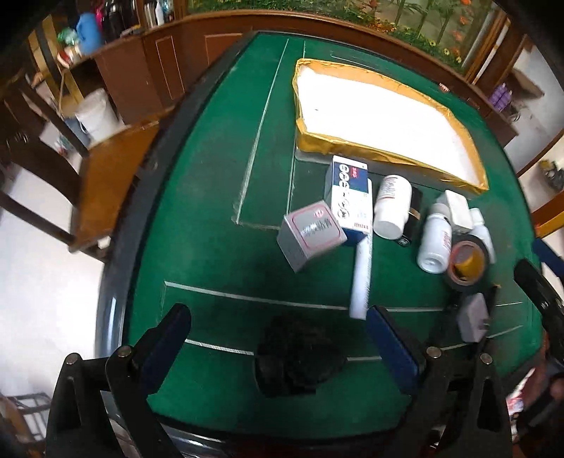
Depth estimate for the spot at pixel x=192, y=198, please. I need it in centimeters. About 20.7 cm.
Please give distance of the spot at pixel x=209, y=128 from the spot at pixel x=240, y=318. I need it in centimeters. About 24.8 cm.
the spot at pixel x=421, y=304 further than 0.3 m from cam No.
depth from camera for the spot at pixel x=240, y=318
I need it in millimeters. About 163 mm.
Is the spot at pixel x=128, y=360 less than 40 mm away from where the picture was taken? No.
